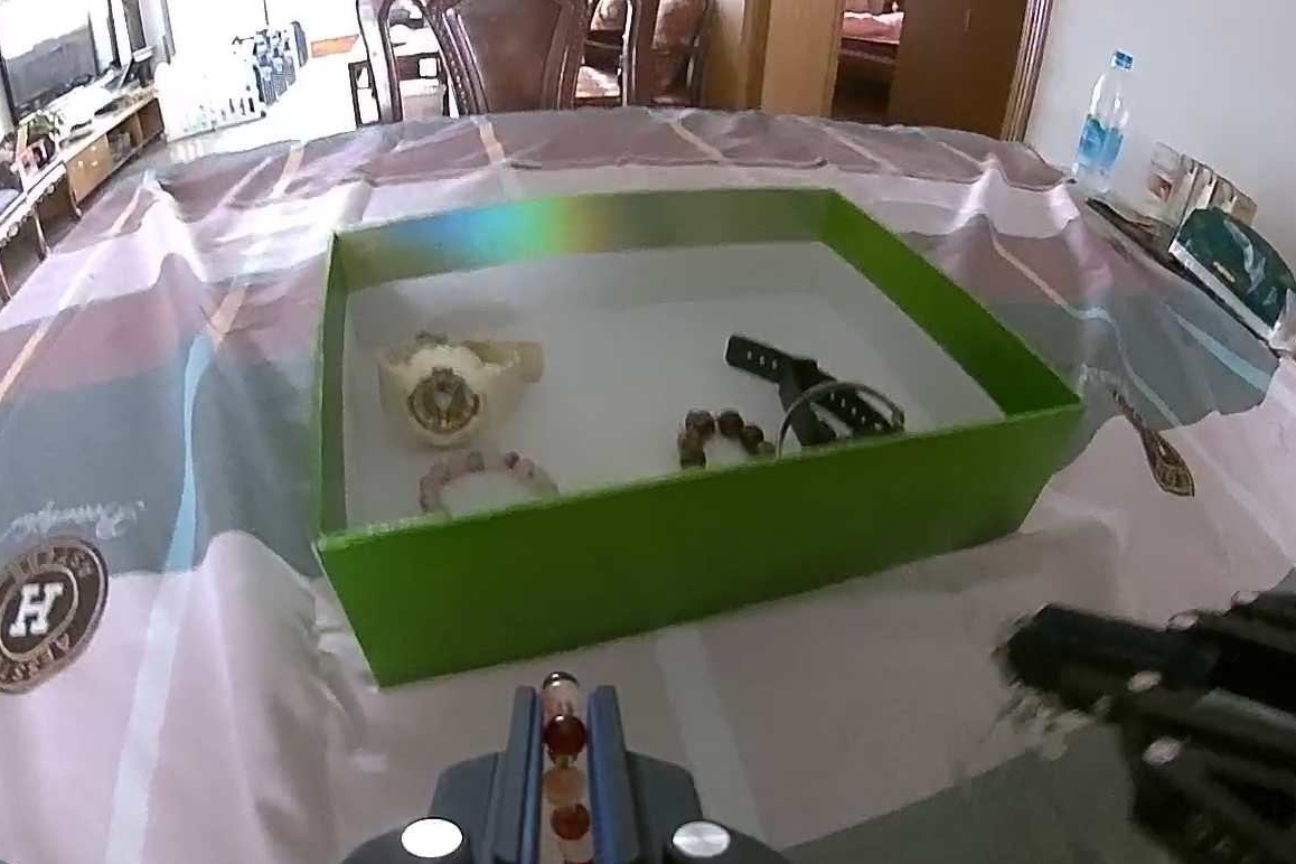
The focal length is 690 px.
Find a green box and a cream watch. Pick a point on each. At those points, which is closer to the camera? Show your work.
Green box: pixel (438, 595), depth ≈ 19.1 cm
Cream watch: pixel (444, 388), depth ≈ 28.2 cm
Comparison: 19.1 < 28.2
Closer: green box
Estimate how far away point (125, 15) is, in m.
3.261
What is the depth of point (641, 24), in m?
0.844
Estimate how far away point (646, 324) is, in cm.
36.1
